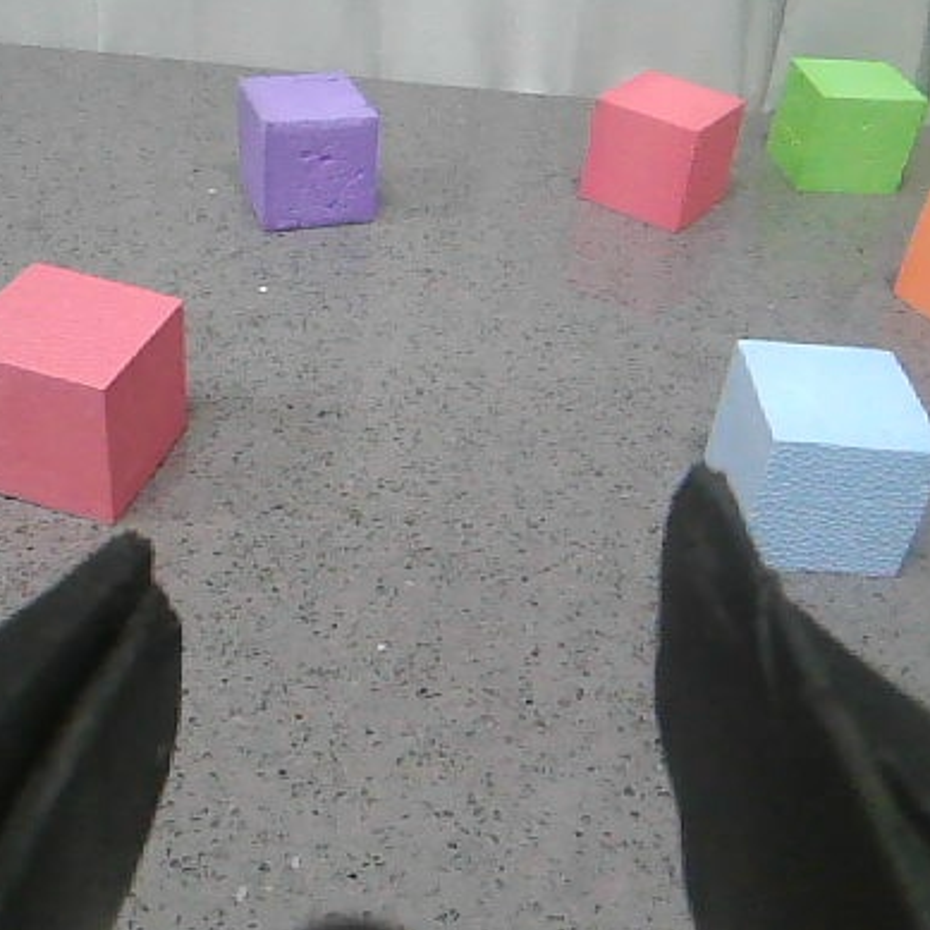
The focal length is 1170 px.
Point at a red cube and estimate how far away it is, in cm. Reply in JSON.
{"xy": [65, 386], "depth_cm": 38.4}
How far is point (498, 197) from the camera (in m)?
0.652
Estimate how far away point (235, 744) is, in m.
0.345
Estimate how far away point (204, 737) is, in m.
0.347
